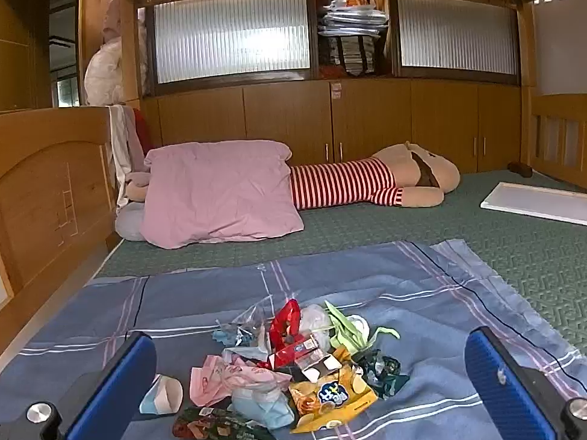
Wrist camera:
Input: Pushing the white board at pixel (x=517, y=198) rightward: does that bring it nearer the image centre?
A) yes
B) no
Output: B
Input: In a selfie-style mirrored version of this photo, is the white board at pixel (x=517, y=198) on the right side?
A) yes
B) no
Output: B
